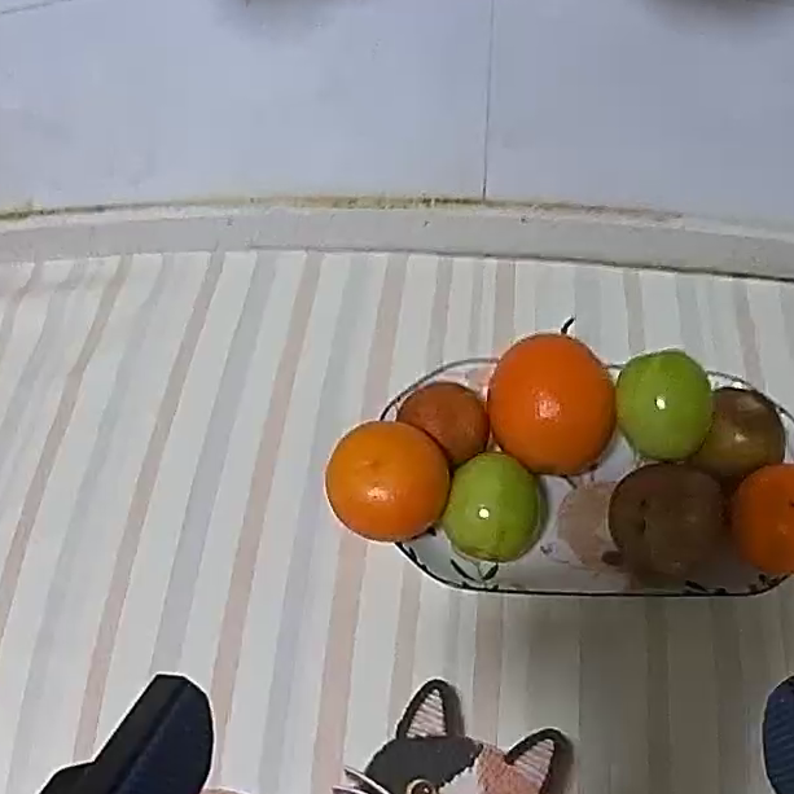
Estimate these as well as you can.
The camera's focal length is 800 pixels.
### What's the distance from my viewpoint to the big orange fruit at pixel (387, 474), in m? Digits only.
0.400

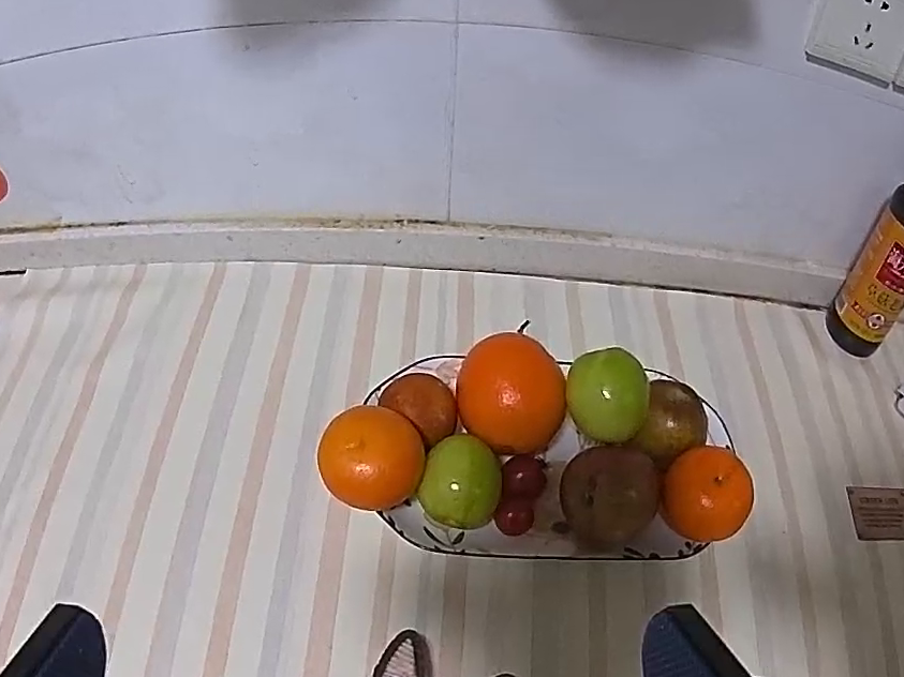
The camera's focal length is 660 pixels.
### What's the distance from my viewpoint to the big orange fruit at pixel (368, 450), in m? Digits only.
0.384

